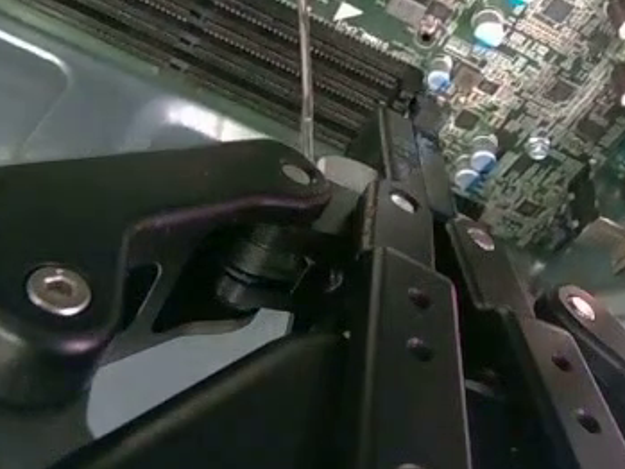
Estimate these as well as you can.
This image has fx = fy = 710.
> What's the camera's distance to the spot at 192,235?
It's roughly 94 mm from the lens.
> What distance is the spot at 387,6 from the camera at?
Roughly 190 mm from the viewpoint.
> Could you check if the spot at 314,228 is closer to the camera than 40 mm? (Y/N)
N.
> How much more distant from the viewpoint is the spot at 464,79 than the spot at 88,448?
I'd say 141 mm.
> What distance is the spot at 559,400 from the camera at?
Roughly 84 mm from the viewpoint.
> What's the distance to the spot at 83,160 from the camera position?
Around 89 mm.
